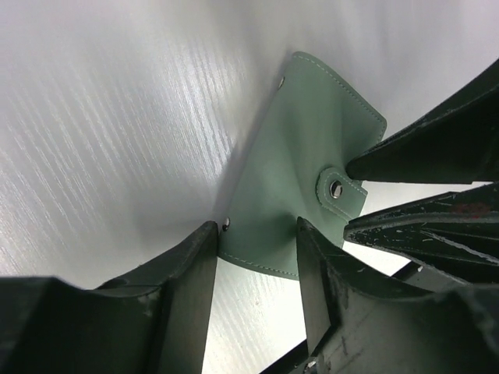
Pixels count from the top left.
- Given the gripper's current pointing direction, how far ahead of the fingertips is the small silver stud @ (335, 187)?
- 2.4 cm
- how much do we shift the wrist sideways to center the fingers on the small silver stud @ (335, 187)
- 4.3 cm right
